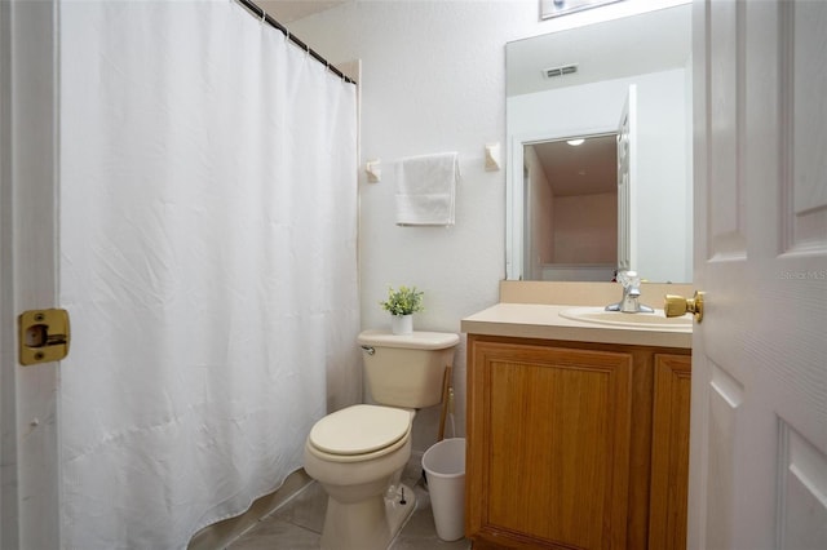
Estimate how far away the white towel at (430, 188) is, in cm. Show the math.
Edges: (427, 154), (427, 225)
Actual span ≈ 33.3 cm
Apparent span = 225 - 154 = 71 px
Focal length ≈ 380 px
Distance = focal length × actual span / apparent span = 380 × 33.3 / 71 = 178.2 cm
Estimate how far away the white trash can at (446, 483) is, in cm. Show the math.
Edges: (444, 438), (444, 541)
Actual span ≈ 37.8 cm
Apparent span = 541 - 438 = 103 px
Distance = focal length × actual span / apparent span = 380 × 37.8 / 103 = 139.5 cm
